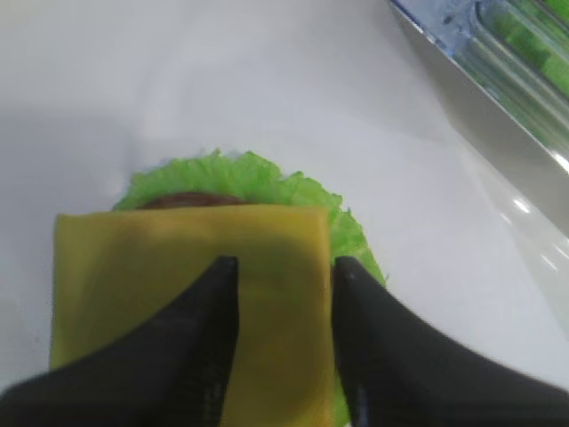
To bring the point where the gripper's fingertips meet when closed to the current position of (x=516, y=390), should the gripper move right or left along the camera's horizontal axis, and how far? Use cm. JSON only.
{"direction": "right", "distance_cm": 3.0}

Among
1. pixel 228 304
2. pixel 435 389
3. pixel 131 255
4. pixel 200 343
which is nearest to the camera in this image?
pixel 435 389

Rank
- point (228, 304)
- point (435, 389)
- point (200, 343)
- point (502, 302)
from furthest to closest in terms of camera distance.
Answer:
1. point (502, 302)
2. point (228, 304)
3. point (200, 343)
4. point (435, 389)

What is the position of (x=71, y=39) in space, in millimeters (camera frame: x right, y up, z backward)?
(-96, 72, -196)

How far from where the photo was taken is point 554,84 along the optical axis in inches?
5.98

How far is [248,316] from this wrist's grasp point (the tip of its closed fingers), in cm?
2.0

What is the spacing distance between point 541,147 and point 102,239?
0.161 meters

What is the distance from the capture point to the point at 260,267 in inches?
5.39

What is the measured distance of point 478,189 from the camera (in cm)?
18.6

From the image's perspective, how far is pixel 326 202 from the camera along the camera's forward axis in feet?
0.559

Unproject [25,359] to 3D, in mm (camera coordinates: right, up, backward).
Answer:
(-111, -68, -185)

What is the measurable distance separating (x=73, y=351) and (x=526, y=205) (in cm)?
17.9

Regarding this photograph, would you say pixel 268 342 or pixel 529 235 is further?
pixel 529 235

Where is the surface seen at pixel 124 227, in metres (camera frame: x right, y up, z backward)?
(-0.050, -0.008, -0.134)

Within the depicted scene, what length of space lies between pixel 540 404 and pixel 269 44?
0.173 metres

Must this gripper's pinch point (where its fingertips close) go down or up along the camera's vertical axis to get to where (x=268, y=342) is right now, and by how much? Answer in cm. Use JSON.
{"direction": "down", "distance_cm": 1.9}

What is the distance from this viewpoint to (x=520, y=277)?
183mm

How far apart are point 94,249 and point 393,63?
139mm

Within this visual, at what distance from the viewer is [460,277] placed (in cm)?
18.3

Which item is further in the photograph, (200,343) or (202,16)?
(202,16)

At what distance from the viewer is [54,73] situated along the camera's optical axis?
0.195 meters

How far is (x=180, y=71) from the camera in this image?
0.193 meters

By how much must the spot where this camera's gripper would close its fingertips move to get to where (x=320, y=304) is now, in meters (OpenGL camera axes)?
(0.011, -0.008, -0.014)

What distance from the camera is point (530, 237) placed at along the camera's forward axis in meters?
0.184

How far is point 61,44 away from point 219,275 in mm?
153

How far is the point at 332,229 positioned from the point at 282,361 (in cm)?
5.5

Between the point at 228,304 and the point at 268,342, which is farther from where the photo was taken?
the point at 268,342
